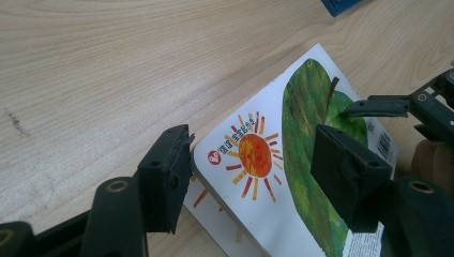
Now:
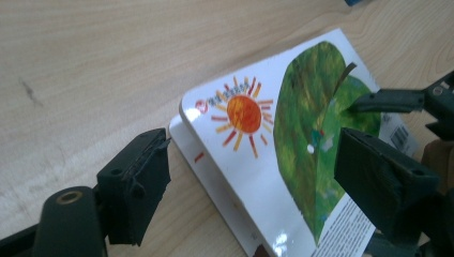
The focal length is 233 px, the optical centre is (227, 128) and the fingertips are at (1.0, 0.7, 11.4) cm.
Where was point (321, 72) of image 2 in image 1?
[312, 92]
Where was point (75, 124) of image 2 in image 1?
[62, 153]
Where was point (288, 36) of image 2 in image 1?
[271, 51]
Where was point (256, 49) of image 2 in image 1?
[240, 66]
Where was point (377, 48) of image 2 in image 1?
[360, 58]
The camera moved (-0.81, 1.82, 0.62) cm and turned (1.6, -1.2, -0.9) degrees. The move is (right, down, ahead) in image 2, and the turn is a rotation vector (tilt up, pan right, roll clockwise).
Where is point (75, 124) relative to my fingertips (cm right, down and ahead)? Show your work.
Match in image 1: (62, 153)
Lens distortion: small
With the camera's turn undone = (62, 153) rotated by (-1.6, 1.2, 0.9) degrees = (68, 157)
Disparity in y = 157 - 124 = 33 px
Pixels from centre = 157 - 128 = 29 px
Depth = (focal length * move down - pixels from centre * move ahead) / disparity = (233 * 1.82 - 29 * 0.62) / 33 = (424.06 - 17.98) / 33 = 406.08 / 33 = 12.3 cm
Right of the camera = (x - centre x) * depth / focal length = (75 - 227) * 12.3 / 233 = -8.0 cm
Down from the camera = (y - centre y) * depth / focal length = (124 - 128) * 12.3 / 233 = -0.2 cm
From the fingertips = (right, down, depth) - fingertips = (-8.0, -0.2, 12.3) - (1.0, 0.7, 11.4) = (-9.0, -0.9, 0.9) cm
Between the fingers? no
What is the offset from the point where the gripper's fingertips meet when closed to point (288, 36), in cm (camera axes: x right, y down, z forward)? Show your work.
Match in image 1: (271, 51)
Lens distortion: small
With the camera's turn undone = (271, 51) rotated by (-1.6, 1.2, 0.9) degrees = (277, 59)
Disparity in y = 59 - 36 = 23 px
Pixels from centre = 59 - 128 = -69 px
Depth = (focal length * move down - pixels from centre * move ahead) / disparity = (233 * 1.82 - (-69) * 0.62) / 23 = (424.06 - (-42.78)) / 23 = 466.84 / 23 = 20.3 cm
Right of the camera = (x - centre x) * depth / focal length = (288 - 227) * 20.3 / 233 = 5.3 cm
Down from the camera = (y - centre y) * depth / focal length = (36 - 128) * 20.3 / 233 = -8.0 cm
From the fingertips = (right, down, depth) - fingertips = (5.3, -8.0, 20.3) - (1.0, 0.7, 11.4) = (4.3, -8.7, 8.9) cm
Between the fingers? no
